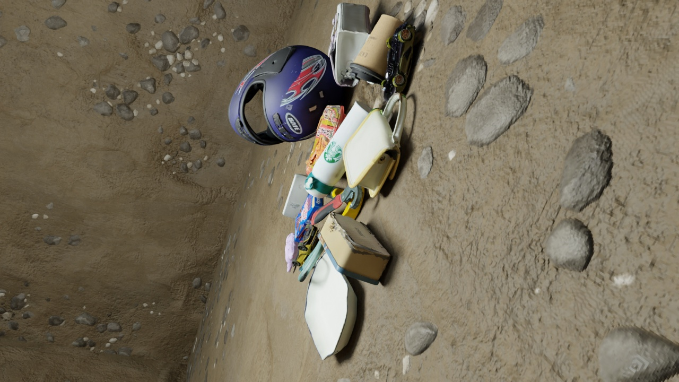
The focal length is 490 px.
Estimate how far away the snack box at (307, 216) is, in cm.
134.1
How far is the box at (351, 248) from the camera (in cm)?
87.1
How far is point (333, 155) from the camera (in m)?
1.016
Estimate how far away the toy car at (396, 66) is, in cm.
95.8
